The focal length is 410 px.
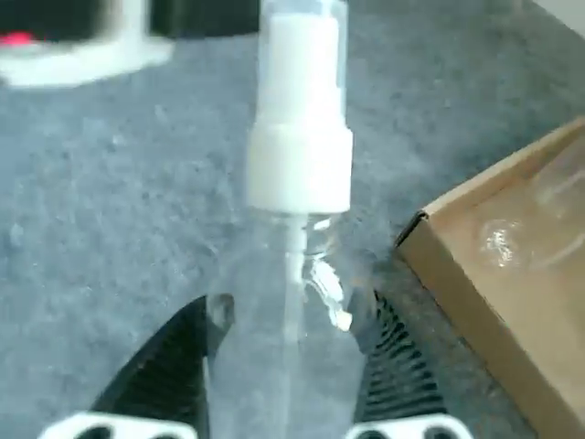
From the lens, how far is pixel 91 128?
0.808ft

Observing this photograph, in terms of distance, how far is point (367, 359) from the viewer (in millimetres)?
95

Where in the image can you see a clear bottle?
(275, 385)

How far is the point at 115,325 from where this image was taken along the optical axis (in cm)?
19.6

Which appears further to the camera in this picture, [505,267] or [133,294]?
[505,267]

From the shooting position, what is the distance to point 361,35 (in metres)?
0.322

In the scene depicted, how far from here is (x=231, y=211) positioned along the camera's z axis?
0.765ft

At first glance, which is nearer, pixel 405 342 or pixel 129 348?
pixel 405 342

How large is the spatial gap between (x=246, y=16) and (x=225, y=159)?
12.0 centimetres

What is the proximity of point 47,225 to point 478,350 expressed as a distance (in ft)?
0.754

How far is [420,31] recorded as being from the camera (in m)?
0.334

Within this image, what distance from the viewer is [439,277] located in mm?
211

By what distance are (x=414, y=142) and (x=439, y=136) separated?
0.065 feet

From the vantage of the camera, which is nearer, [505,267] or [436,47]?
[505,267]

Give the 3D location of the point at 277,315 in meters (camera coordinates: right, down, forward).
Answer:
(-0.006, 0.021, 0.090)

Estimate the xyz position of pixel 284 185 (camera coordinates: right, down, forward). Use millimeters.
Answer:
(-4, -7, 88)

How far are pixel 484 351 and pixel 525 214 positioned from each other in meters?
0.101

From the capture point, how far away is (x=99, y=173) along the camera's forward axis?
232 millimetres
